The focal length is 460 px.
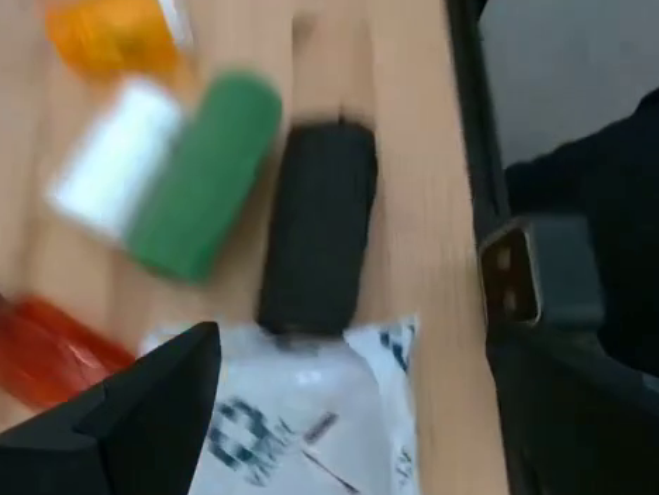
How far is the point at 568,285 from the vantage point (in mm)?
171

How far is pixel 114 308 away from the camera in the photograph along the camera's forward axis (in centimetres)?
21.5

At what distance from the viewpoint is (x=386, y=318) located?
0.706ft

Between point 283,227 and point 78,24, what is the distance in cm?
16.3

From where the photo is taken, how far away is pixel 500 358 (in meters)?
0.103

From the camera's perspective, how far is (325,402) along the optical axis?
0.204 meters

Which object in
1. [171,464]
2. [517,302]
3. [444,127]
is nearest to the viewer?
[171,464]

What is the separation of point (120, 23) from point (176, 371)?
22.9cm

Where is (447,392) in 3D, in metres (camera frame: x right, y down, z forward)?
(0.053, 0.065, 0.206)

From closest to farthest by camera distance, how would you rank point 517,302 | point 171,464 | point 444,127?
point 171,464
point 517,302
point 444,127

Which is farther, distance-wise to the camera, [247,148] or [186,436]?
[247,148]

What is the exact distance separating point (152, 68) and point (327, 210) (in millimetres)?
145

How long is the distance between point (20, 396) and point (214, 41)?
21.1 centimetres

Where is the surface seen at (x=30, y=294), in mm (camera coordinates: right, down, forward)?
(-148, 23, 216)

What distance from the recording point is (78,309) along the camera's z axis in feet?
0.704

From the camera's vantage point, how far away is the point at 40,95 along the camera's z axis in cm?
25.2

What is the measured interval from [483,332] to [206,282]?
133mm

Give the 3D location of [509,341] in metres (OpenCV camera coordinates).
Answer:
(0.038, 0.020, 0.098)

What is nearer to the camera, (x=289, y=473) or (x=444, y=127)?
(x=289, y=473)

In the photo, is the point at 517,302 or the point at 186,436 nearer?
the point at 186,436

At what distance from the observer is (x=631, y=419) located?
6.6 centimetres

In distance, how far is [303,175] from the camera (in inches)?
8.27

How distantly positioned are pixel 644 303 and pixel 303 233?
17.2 cm
